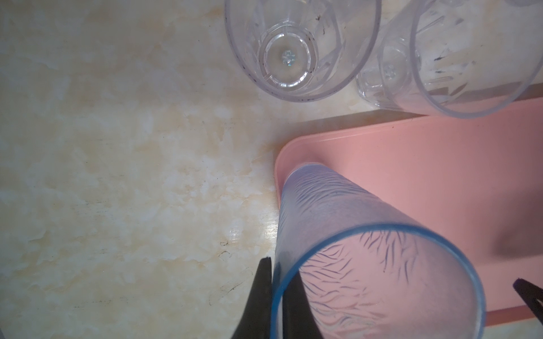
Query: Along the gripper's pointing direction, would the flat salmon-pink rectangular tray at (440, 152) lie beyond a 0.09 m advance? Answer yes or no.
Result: yes
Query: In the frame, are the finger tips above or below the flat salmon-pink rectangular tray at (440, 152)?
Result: below
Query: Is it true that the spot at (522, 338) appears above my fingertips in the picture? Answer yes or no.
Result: no
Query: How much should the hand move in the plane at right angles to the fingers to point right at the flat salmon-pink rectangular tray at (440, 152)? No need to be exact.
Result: right by 0.19 m and up by 0.00 m
